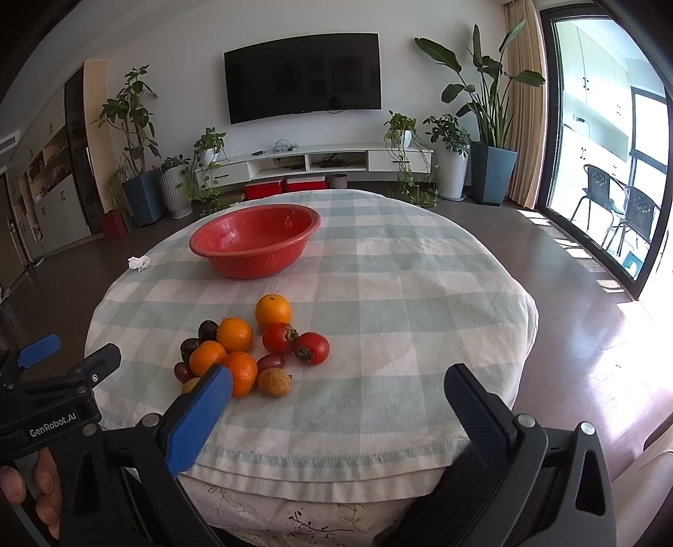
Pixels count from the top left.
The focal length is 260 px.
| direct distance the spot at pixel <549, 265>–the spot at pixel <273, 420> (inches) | 67.6 |
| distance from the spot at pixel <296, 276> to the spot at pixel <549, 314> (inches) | 46.9 |
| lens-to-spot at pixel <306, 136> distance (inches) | 79.2 |
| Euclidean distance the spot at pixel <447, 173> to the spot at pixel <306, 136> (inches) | 49.8 |
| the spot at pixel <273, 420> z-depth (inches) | 7.2 |
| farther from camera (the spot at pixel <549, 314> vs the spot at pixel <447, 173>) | spot at pixel <447, 173> |
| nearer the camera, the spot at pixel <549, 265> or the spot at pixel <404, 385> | spot at pixel <404, 385> |
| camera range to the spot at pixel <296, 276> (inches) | 13.7 |
